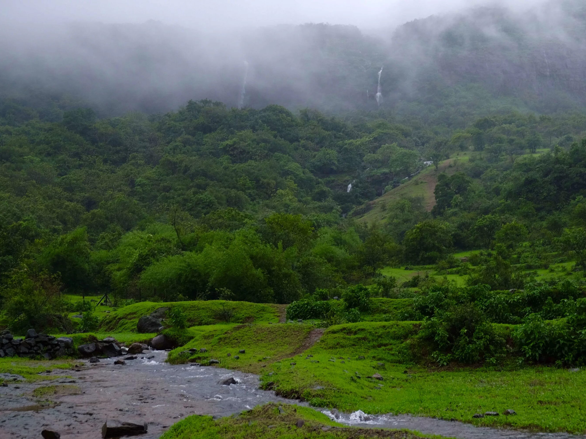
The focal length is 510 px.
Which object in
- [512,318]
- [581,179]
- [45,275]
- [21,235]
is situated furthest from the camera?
[581,179]

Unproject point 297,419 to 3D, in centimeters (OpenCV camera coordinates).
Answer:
(10, 442, 1133)

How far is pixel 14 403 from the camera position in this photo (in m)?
14.2

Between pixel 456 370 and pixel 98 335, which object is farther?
pixel 98 335

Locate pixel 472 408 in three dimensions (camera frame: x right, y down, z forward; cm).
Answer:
(418, 443, 1196)

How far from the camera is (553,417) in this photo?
34.9 ft

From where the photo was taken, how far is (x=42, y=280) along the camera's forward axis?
33390 millimetres

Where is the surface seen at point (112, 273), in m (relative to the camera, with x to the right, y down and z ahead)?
(-16.00, 4.85, 45.73)

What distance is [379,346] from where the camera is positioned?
780 inches

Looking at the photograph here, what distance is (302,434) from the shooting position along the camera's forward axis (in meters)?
10.3

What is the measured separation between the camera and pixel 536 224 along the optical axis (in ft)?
195

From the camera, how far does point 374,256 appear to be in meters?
53.8

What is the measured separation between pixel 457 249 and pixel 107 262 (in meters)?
39.8

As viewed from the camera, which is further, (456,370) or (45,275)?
(45,275)

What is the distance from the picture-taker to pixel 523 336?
55.4 feet

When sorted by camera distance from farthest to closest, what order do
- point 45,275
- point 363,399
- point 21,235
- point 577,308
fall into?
point 21,235, point 45,275, point 577,308, point 363,399

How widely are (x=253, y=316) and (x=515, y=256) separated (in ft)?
98.9

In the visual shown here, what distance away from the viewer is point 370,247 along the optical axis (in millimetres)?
54071

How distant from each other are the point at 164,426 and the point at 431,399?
668 centimetres

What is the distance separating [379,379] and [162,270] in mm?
24348

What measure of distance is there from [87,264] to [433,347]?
40.8 metres

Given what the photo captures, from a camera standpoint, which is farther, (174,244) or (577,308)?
(174,244)

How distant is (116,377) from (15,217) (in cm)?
5222
